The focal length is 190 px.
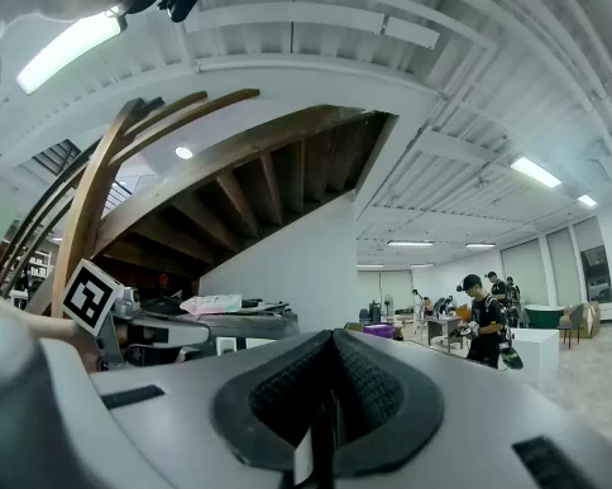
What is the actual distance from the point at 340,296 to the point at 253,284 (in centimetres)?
95.4

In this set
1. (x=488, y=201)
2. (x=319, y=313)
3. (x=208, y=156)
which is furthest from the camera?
(x=488, y=201)

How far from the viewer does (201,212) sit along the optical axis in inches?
49.25

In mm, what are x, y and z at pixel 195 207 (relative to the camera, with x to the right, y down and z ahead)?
(-721, -232, 1166)

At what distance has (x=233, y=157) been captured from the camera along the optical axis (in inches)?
36.86

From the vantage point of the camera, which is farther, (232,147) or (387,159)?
(387,159)

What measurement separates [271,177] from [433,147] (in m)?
1.419

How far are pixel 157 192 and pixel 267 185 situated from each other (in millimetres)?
692

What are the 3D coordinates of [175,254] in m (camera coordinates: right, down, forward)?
(-1.174, 0.093, 1.577)

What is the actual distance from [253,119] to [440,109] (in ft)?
3.957

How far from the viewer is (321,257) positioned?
2.125 m

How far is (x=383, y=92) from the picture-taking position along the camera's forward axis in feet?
3.044

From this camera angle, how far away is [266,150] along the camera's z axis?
0.980 m

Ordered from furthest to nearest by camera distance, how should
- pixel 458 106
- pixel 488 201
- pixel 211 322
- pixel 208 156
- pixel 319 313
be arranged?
pixel 488 201, pixel 319 313, pixel 458 106, pixel 208 156, pixel 211 322

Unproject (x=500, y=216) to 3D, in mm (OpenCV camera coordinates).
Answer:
(3984, -572, 2744)

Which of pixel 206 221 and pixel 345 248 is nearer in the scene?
pixel 206 221

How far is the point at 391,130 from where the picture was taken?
122.8cm

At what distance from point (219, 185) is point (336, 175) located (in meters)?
1.231

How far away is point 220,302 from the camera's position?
0.854 meters

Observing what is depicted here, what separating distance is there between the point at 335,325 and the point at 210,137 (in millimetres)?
2008

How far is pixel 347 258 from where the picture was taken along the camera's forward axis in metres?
2.165

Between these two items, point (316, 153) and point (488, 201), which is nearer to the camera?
point (316, 153)

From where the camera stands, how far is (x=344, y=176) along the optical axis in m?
1.902
